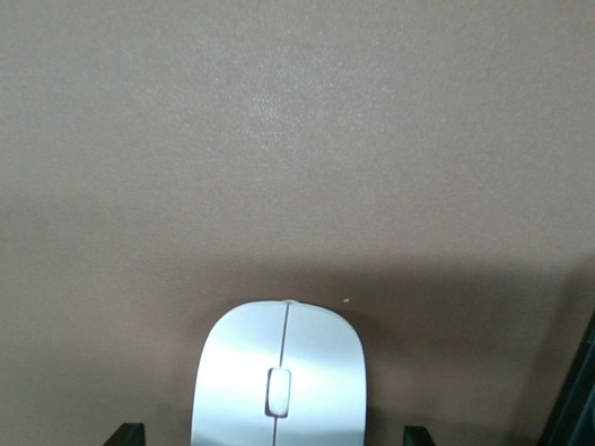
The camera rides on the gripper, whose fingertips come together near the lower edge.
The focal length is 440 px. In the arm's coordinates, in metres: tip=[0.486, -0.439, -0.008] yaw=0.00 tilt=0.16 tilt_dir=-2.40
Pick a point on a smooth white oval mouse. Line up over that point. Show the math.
Smooth white oval mouse: at (280, 418)
Where the gripper would land: (275, 435)
Offset right in the image: about 0.006 m
Offset up in the image: about 0.017 m
Image right, in the arm's axes = (cos(yaw), sin(yaw)) = (cos(0.00), sin(0.00)) = (1.000, 0.000)
Image up, in the arm's axes = (-sin(yaw), cos(yaw)) = (0.000, 1.000)
Move = offset right * image right + offset up * image up = 0.006 * (1.000, 0.000) + 0.017 * (0.000, 1.000) = (0.006, 0.017) m
Target = tip + move = (0.486, -0.439) + (0.006, 0.017) = (0.492, -0.422) m
Distance to move = sqrt(0.006^2 + 0.017^2) = 0.018 m
Lined up before moving (within 0.02 m)? 0.018 < 0.02, so yes
